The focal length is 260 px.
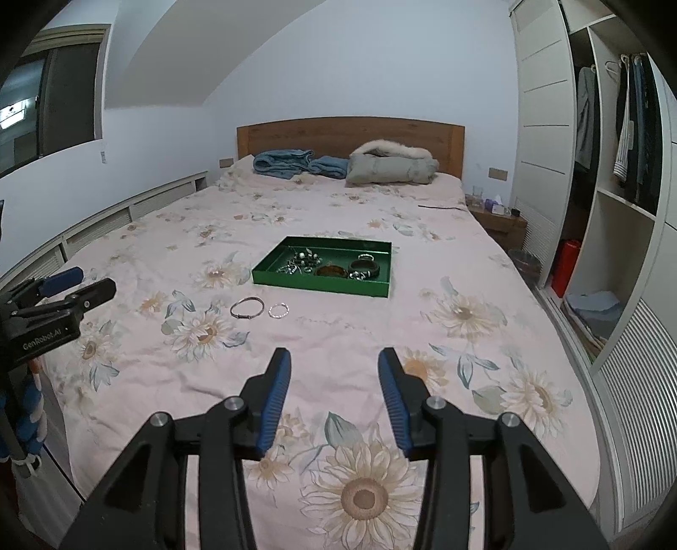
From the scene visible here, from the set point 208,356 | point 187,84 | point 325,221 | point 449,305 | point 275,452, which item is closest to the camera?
point 275,452

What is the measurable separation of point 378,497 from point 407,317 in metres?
0.314

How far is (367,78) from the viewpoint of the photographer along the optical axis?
1.494 metres

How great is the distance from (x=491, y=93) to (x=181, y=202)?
233.7 centimetres

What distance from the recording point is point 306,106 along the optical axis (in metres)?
1.707

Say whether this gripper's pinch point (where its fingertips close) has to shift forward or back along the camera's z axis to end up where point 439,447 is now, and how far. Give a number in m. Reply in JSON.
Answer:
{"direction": "back", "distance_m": 0.073}

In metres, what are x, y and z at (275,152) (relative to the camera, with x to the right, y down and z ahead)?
(-0.426, -0.935, 1.645)

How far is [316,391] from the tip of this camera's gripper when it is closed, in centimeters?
22.8

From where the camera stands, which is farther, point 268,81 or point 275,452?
point 268,81

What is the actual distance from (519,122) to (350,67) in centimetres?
137.1

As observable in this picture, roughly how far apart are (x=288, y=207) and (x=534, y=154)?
1.683 meters

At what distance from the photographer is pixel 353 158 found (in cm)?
148.9

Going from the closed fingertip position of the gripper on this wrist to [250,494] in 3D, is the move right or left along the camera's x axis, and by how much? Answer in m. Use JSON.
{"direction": "left", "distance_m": 0.093}

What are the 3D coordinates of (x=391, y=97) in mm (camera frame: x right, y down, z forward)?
(411, -1388, 1532)

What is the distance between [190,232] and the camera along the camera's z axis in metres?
0.905

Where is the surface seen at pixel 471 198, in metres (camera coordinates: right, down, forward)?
(0.995, -0.636, 1.652)

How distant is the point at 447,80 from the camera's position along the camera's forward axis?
134.7 centimetres

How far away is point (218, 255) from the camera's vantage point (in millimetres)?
696

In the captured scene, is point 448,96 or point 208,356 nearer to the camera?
point 208,356

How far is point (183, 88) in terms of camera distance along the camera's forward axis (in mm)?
1452

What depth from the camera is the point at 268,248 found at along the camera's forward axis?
0.724 meters

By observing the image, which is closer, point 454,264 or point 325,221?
point 454,264

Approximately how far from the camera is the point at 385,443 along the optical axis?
260 millimetres

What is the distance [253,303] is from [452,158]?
1796mm

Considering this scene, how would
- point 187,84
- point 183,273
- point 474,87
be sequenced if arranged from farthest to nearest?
point 187,84, point 474,87, point 183,273

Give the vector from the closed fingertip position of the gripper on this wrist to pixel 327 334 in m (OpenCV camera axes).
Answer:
(-0.014, 0.046, 0.300)

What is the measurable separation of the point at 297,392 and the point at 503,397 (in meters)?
0.289
